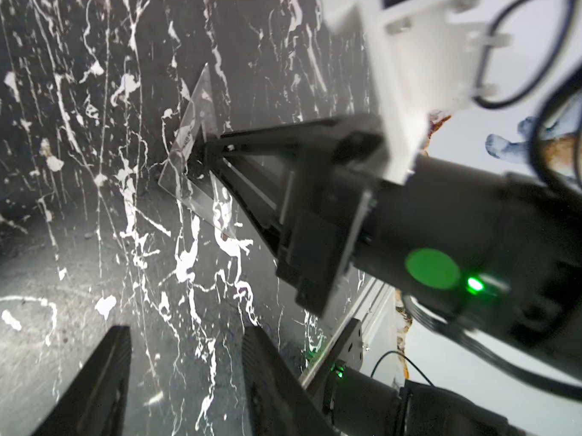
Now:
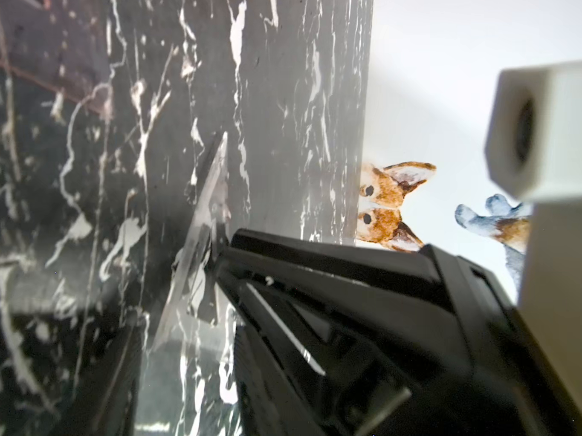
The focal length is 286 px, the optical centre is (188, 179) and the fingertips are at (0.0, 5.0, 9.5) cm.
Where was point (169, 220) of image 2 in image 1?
[156, 84]
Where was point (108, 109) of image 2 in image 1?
[108, 3]
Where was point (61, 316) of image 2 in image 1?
[89, 115]
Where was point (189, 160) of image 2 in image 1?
[168, 49]
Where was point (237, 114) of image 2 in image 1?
[208, 25]
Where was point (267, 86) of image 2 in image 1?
[237, 9]
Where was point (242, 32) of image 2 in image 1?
out of view
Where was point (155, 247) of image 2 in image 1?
[147, 100]
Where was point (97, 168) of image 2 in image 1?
[104, 37]
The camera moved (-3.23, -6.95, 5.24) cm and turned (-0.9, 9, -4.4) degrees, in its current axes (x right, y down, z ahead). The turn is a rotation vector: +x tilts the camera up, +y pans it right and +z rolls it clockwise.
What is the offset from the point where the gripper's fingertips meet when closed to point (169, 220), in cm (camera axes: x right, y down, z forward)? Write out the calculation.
Same point in image 1: (156, 84)
Lens distortion: small, but non-square pixels can throw off triangulation
Estimated depth ≈ 10.5 cm
Right of the camera = (x − centre x) × depth ÷ focal length = (169 − 188) × 10.5 ÷ 286 = -0.7 cm
Down from the camera = (y − centre y) × depth ÷ focal length = (220 − 179) × 10.5 ÷ 286 = 1.5 cm
From the fingertips = (right, down, depth) − fingertips = (-0.7, 1.5, 10.5) − (0.0, 5.0, 9.5) = (-0.7, -3.5, 1.0) cm
Between the fingers? no
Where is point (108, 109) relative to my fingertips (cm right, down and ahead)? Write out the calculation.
Same point in image 1: (108, 3)
Lens distortion: small, but non-square pixels can throw off triangulation
Estimated depth ≈ 8.2 cm
Right of the camera = (x − centre x) × depth ÷ focal length = (108 − 188) × 8.2 ÷ 286 = -2.3 cm
Down from the camera = (y − centre y) × depth ÷ focal length = (109 − 179) × 8.2 ÷ 286 = -2.0 cm
From the fingertips = (right, down, depth) − fingertips = (-2.3, -2.0, 8.2) − (0.0, 5.0, 9.5) = (-2.3, -7.0, -1.3) cm
Between the fingers? no
